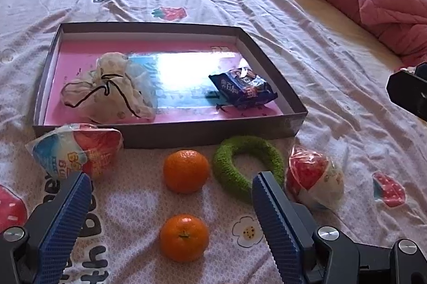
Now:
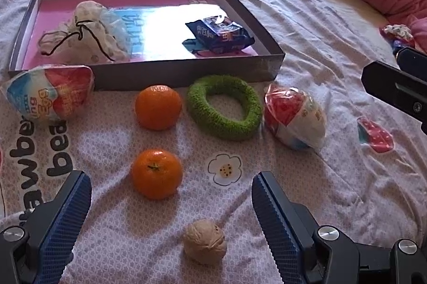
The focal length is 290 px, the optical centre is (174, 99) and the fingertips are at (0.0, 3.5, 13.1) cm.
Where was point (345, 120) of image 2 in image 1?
[361, 177]
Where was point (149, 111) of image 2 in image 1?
[178, 177]
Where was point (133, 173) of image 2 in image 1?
[161, 237]
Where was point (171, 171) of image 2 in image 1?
[200, 238]
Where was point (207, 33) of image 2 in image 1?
[231, 88]
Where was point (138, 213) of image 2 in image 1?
[165, 275]
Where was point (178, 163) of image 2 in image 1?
[205, 228]
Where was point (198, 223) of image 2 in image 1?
out of view
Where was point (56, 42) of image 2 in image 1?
[81, 95]
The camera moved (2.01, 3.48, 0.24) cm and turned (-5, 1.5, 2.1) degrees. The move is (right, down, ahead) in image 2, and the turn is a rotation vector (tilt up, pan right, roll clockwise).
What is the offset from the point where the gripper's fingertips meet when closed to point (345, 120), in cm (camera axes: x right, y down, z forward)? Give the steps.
In image 1: (361, 177)
Lens distortion: too large to triangulate
Depth ≈ 29.9 cm
Right of the camera ≈ 20.1 cm
Down from the camera ≈ 2.4 cm
From the fingertips = (right, down, depth) - fingertips = (20.1, 2.4, 29.9) - (0.0, 3.5, 13.1) = (20.1, -1.1, 16.8) cm
Between the fingers? no
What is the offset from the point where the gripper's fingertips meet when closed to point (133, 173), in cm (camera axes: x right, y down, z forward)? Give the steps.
In image 1: (161, 237)
Lens distortion: too large to triangulate
Depth ≈ 21.4 cm
Right of the camera ≈ -3.1 cm
Down from the camera ≈ 5.6 cm
From the fingertips = (right, down, depth) - fingertips = (-3.1, 5.6, 21.4) - (0.0, 3.5, 13.1) = (-3.1, 2.1, 8.3) cm
Between the fingers? no
